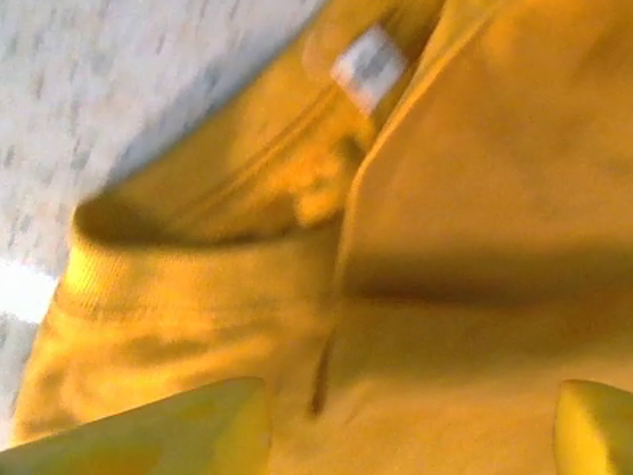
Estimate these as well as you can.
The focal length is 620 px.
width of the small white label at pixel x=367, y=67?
1.8 cm.
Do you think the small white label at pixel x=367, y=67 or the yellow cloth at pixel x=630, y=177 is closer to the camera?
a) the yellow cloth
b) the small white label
b
